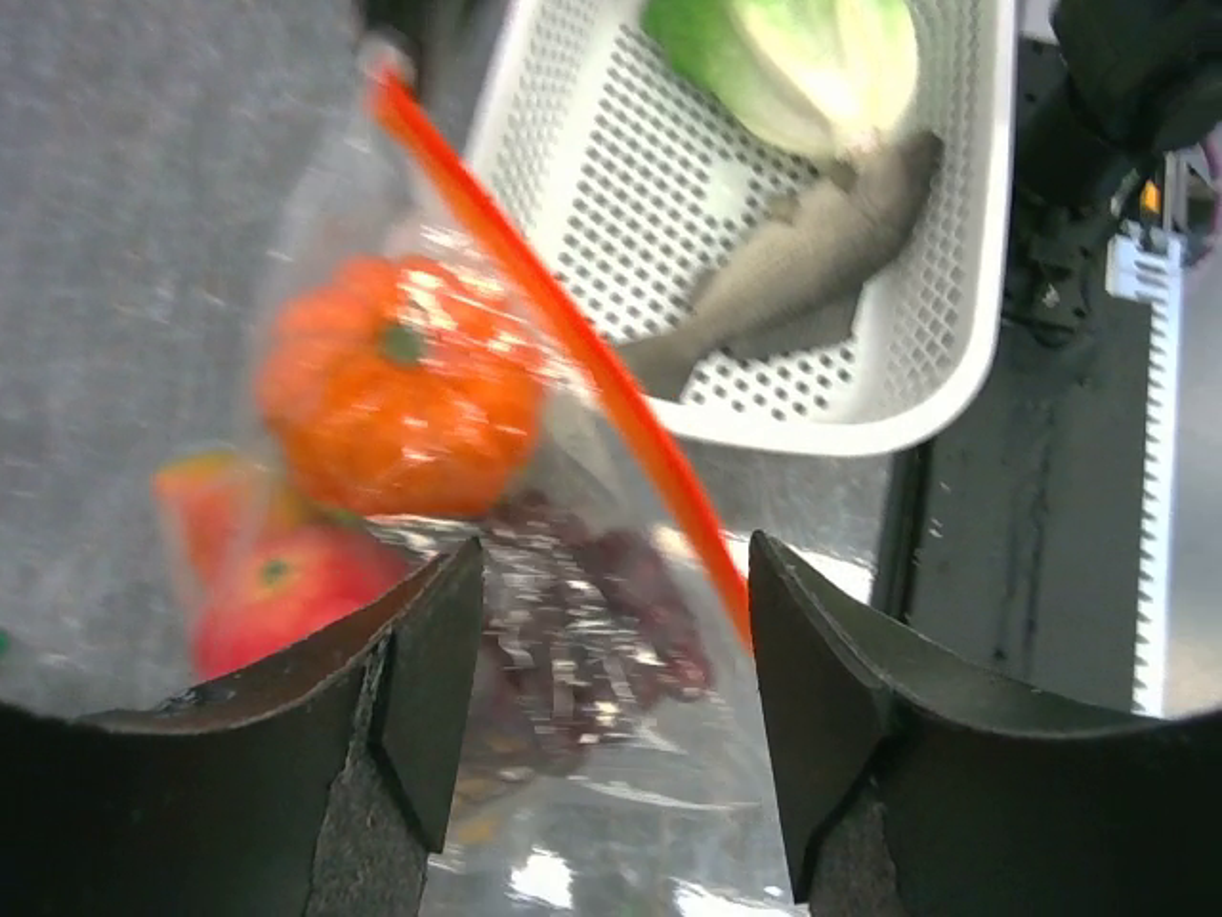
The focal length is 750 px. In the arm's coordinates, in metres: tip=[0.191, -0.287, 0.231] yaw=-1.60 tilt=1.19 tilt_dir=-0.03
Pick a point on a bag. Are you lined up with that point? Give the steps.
Bag: pixel (440, 402)
Spot straight below the gripper: (615, 644)
Gap right in the picture ≈ -0.046 m
Gap up in the picture ≈ 0.050 m
Picture right, in the arm's axes = (cos(yaw), sin(yaw)) = (cos(-1.60), sin(-1.60)) = (-0.029, -1.000)
Picture up, in the arm's axes = (-sin(yaw), cos(yaw)) = (1.000, -0.029)
Move = gap right × picture right + gap up × picture up = -0.046 × (-0.029, -1.000) + 0.050 × (1.000, -0.029) = (0.051, 0.045) m
Goal = tip + move = (0.191, -0.287) + (0.051, 0.045) = (0.242, -0.242) m
Distance to move = √(0.051² + 0.045²) = 0.068 m
Lined up (within 0.02 m)? 0.068 ≥ 0.02, so no
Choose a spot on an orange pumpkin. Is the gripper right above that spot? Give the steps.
Orange pumpkin: pixel (401, 390)
Spot straight below the gripper: (615, 644)
Gap right in the picture ≈ -0.057 m
Gap up in the picture ≈ 0.052 m
Picture right, in the arm's axes = (cos(yaw), sin(yaw)) = (cos(-1.60), sin(-1.60)) = (-0.029, -1.000)
Picture up, in the arm's axes = (-sin(yaw), cos(yaw)) = (1.000, -0.029)
Move = gap right × picture right + gap up × picture up = -0.057 × (-0.029, -1.000) + 0.052 × (1.000, -0.029) = (0.054, 0.055) m
Goal = tip + move = (0.191, -0.287) + (0.054, 0.055) = (0.245, -0.232) m
Distance to move = √(0.054² + 0.055²) = 0.077 m
Lined up (within 0.02 m)? 0.077 ≥ 0.02, so no
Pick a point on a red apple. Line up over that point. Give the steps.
Red apple: pixel (312, 574)
Spot straight below the gripper: (615, 644)
Gap right in the picture ≈ -0.096 m
Gap up in the picture ≈ 0.011 m
Picture right, in the arm's axes = (cos(yaw), sin(yaw)) = (cos(-1.60), sin(-1.60)) = (-0.029, -1.000)
Picture up, in the arm's axes = (-sin(yaw), cos(yaw)) = (1.000, -0.029)
Move = gap right × picture right + gap up × picture up = -0.096 × (-0.029, -1.000) + 0.011 × (1.000, -0.029) = (0.014, 0.096) m
Goal = tip + move = (0.191, -0.287) + (0.014, 0.096) = (0.205, -0.191) m
Distance to move = √(0.014² + 0.096²) = 0.097 m
Lined up to begin with (within 0.02 m)? 0.097 ≥ 0.02, so no
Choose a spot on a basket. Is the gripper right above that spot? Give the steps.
Basket: pixel (631, 180)
Spot straight below the gripper: (615, 644)
Gap right in the picture ≈ 0.008 m
Gap up in the picture ≈ 0.259 m
Picture right, in the arm's axes = (cos(yaw), sin(yaw)) = (cos(-1.60), sin(-1.60)) = (-0.029, -1.000)
Picture up, in the arm's axes = (-sin(yaw), cos(yaw)) = (1.000, -0.029)
Move = gap right × picture right + gap up × picture up = 0.008 × (-0.029, -1.000) + 0.259 × (1.000, -0.029) = (0.259, -0.016) m
Goal = tip + move = (0.191, -0.287) + (0.259, -0.016) = (0.450, -0.303) m
Distance to move = √(0.259² + (-0.016)²) = 0.259 m
Lined up (within 0.02 m)? 0.259 ≥ 0.02, so no
